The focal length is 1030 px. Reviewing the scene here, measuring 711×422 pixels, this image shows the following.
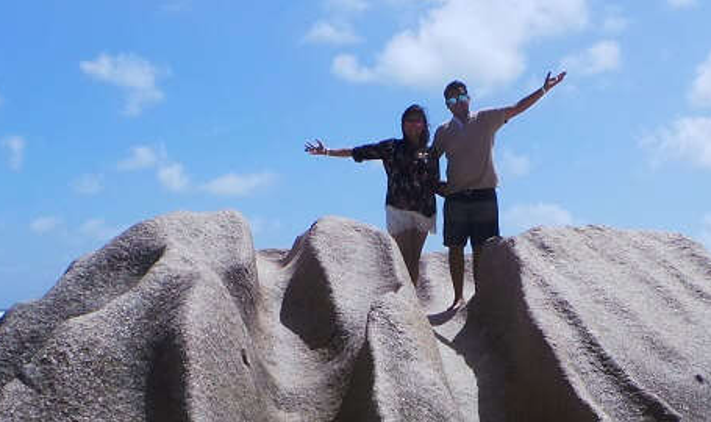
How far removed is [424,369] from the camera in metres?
5.18

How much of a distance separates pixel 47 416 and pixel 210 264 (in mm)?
1627

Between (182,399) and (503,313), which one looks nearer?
(182,399)

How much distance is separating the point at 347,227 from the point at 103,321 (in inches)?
97.6

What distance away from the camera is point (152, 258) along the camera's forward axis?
588 cm

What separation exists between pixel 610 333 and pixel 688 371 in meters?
0.54

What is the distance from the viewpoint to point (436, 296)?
309 inches

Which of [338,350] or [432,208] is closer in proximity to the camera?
[338,350]

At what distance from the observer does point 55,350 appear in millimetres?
4737

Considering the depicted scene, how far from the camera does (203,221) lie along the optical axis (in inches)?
254

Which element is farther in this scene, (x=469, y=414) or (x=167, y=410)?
(x=469, y=414)

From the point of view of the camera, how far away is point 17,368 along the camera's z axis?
526 centimetres

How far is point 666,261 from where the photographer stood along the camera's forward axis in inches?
310

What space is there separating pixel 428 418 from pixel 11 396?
1.87 meters

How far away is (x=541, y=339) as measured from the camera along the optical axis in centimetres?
586

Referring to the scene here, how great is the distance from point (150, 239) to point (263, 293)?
3.07ft

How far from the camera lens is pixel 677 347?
6.57 metres

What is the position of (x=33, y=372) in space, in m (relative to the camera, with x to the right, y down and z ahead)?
(-1.41, 0.71, 4.64)

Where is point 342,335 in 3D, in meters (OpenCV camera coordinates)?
(-0.07, 0.71, 5.92)

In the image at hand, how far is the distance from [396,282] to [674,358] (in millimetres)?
1823

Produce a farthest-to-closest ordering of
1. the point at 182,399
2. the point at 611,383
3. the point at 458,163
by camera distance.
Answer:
the point at 458,163
the point at 611,383
the point at 182,399

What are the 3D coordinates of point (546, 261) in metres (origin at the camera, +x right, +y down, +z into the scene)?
(1.30, 0.35, 7.00)

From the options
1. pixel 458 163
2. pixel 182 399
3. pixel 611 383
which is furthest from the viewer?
pixel 458 163
